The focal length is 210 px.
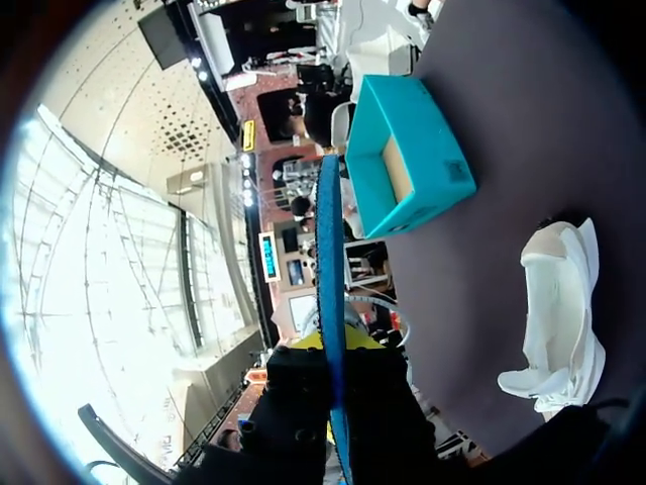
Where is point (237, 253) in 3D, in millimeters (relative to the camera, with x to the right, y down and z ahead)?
(-3451, 159, 6785)

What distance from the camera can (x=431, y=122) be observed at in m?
0.33

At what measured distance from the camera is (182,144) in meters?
4.90

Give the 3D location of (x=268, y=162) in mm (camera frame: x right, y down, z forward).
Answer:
(-2241, -2816, 6294)

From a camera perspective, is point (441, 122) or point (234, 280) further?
point (234, 280)

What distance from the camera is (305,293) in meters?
6.91

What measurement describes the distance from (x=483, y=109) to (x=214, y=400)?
20.857ft

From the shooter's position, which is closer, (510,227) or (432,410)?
(510,227)

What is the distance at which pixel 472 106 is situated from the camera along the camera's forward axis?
0.25 metres

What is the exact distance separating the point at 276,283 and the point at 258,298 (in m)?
0.84

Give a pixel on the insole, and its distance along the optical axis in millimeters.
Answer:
(329, 272), 79 millimeters

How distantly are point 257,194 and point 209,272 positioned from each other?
305.3cm

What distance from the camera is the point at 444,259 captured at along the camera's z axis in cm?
47.6

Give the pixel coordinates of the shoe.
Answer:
[555,312]

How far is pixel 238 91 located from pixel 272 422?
23.695 feet

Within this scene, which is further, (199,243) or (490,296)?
(199,243)

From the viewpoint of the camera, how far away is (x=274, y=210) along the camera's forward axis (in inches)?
271.11

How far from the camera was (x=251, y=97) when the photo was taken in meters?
4.84

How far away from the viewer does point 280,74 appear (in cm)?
328.3
